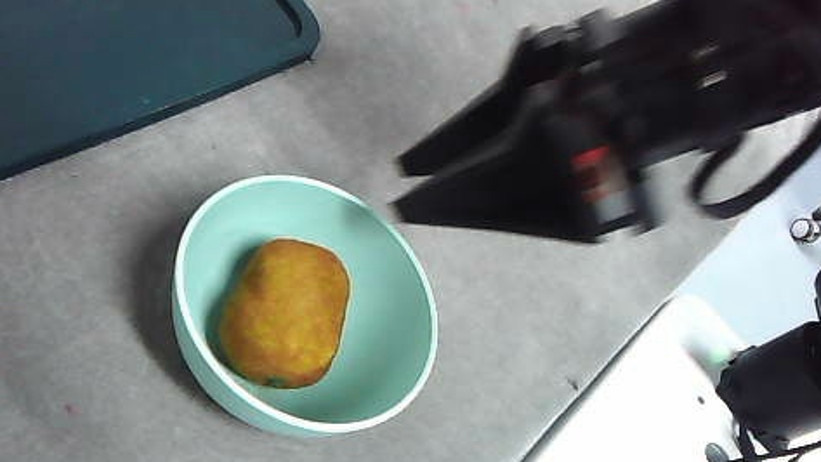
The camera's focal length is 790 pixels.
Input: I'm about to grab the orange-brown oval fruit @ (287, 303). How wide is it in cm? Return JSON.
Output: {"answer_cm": 5.2}
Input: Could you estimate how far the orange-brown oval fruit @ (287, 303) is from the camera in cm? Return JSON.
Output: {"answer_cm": 33.6}
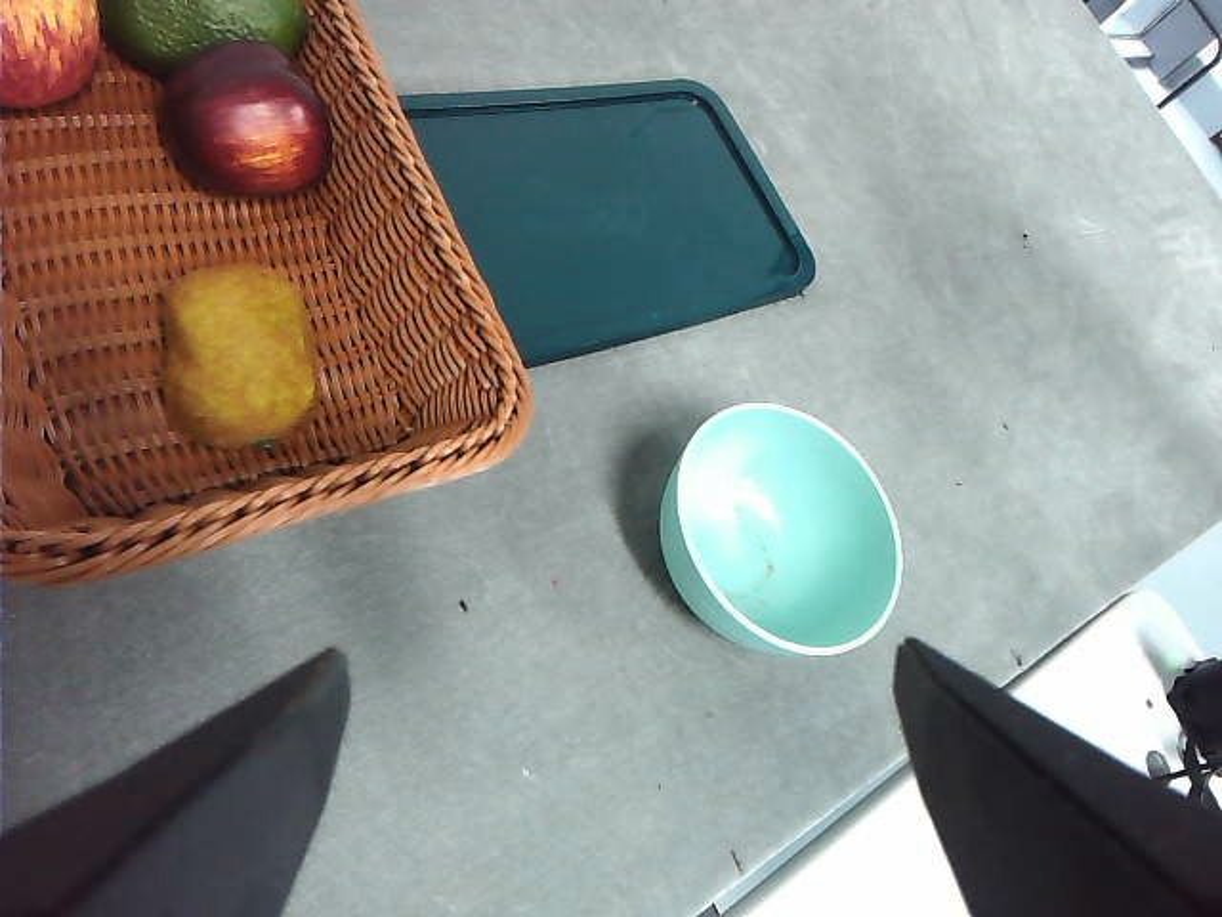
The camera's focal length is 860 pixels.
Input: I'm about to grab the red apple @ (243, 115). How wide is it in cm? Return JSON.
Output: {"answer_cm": 6.6}
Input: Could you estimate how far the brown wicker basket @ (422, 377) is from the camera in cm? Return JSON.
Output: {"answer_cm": 37.3}
